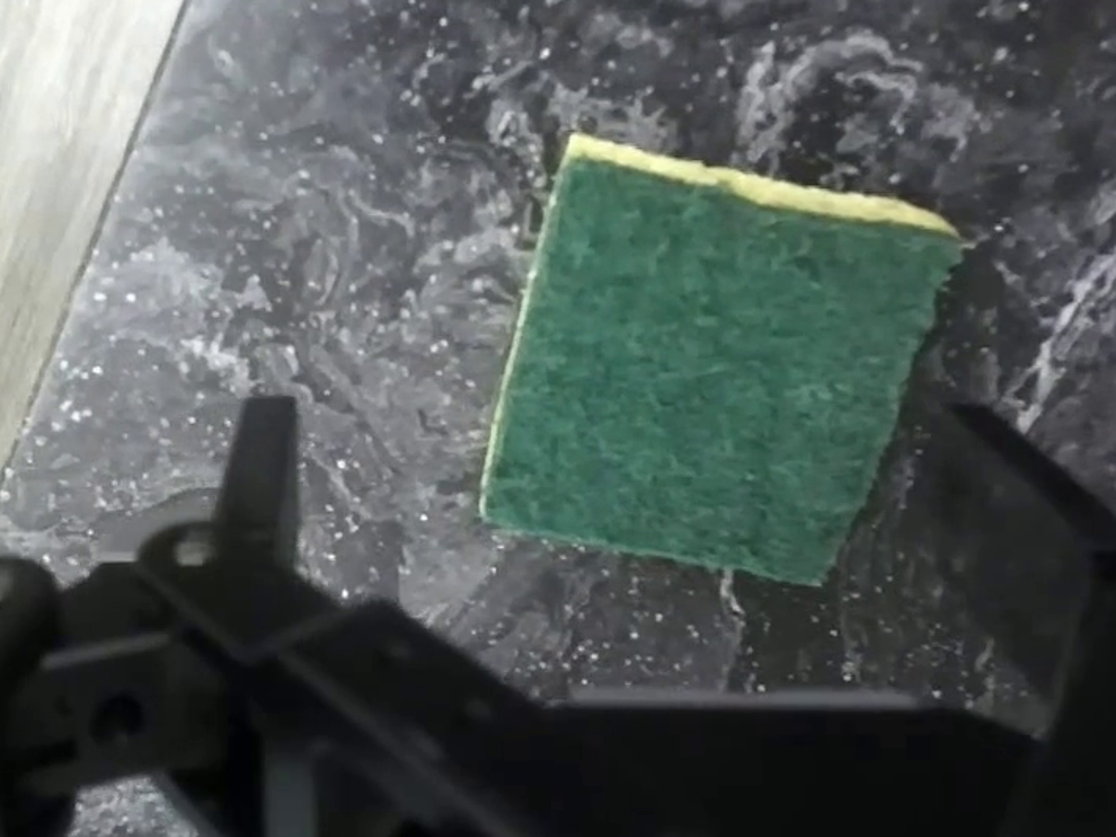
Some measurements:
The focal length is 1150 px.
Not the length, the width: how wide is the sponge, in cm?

around 7.2 cm

